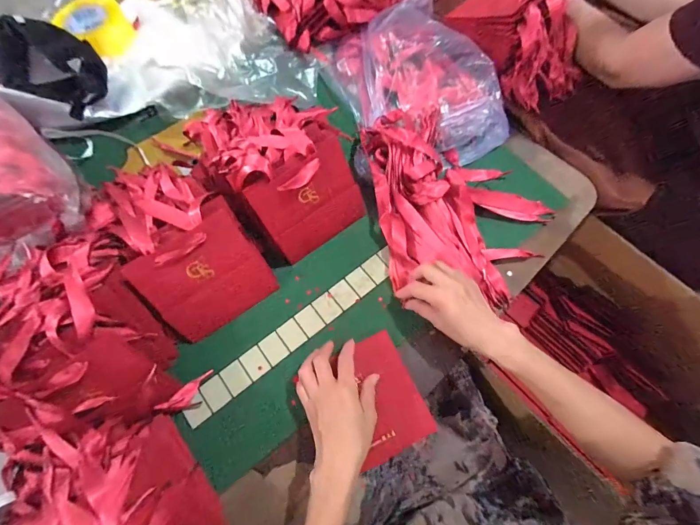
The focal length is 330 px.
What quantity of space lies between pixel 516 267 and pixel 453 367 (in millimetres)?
180

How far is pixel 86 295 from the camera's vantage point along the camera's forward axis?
0.366 metres

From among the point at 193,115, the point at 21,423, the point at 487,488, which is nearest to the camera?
the point at 21,423

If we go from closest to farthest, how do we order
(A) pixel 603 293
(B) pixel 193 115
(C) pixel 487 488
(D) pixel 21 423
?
(D) pixel 21 423
(C) pixel 487 488
(B) pixel 193 115
(A) pixel 603 293

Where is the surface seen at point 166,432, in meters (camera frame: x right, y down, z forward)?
(-0.227, 0.209, 0.410)

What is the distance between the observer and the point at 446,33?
554 mm

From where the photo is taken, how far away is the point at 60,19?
2.028ft

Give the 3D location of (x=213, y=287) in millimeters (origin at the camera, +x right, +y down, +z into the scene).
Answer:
(-182, 33, 442)

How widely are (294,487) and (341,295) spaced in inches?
9.66

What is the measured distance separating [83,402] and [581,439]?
0.555m

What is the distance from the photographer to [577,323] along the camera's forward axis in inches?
26.65

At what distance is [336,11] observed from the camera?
59.2cm

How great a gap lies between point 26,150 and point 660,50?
888 millimetres

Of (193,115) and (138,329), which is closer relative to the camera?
(138,329)

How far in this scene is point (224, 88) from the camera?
53.3 centimetres

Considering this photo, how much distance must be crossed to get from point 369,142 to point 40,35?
0.564m

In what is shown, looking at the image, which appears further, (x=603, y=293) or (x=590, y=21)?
(x=603, y=293)

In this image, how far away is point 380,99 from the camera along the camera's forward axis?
1.918 feet

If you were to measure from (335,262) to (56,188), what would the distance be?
1.153ft

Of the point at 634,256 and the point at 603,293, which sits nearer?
the point at 634,256

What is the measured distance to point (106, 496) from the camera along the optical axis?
0.316 meters

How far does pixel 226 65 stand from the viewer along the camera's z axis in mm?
554

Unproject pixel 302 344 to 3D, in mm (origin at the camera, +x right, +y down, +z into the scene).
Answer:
(-67, 114, 461)
